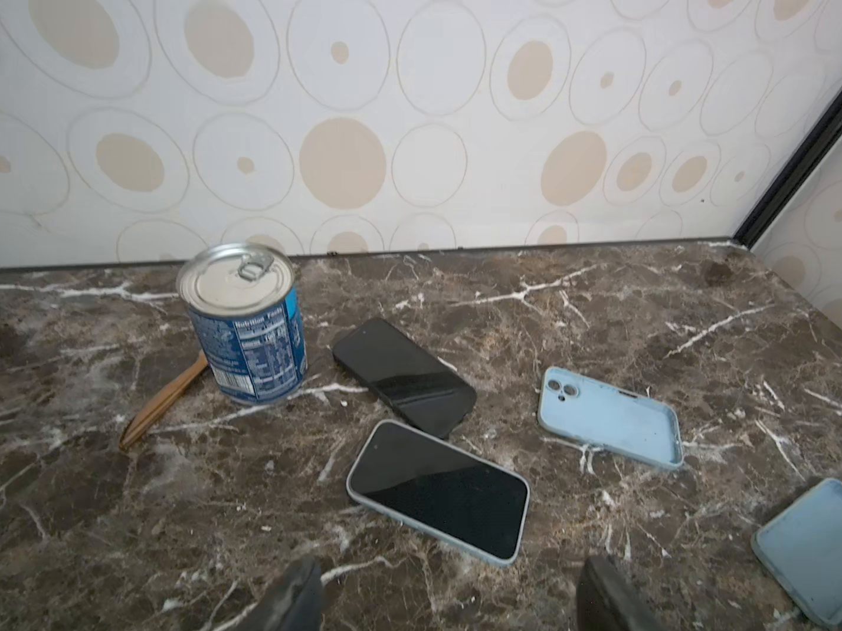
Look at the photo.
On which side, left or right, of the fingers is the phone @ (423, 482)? left
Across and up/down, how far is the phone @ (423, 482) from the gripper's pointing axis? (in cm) left by 1.8 cm / down by 15.8 cm
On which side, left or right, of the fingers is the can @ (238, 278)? left
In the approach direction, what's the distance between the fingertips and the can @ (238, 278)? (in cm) 25.7 cm
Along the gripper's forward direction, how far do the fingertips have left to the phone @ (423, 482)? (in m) 0.198 m
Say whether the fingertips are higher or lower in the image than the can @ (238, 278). lower
